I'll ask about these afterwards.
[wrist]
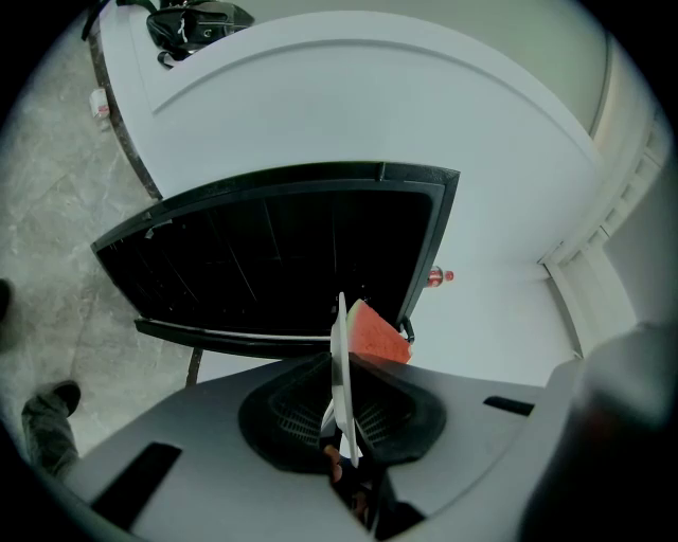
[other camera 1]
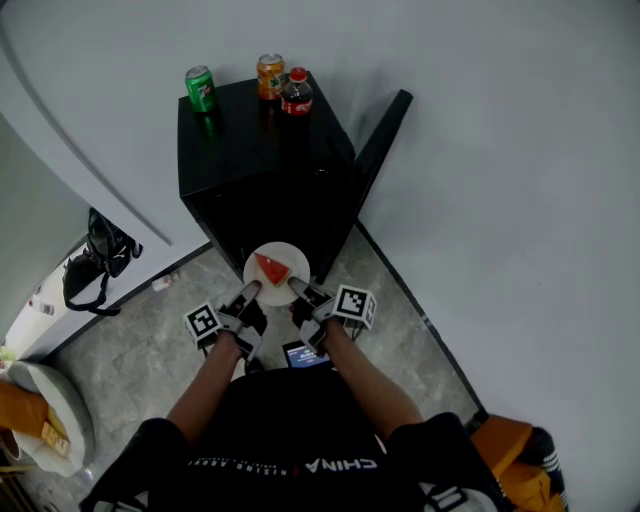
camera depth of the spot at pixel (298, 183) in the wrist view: 0.181 meters
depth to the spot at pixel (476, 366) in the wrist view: 0.575 meters
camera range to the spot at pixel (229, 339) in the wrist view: 0.381 meters
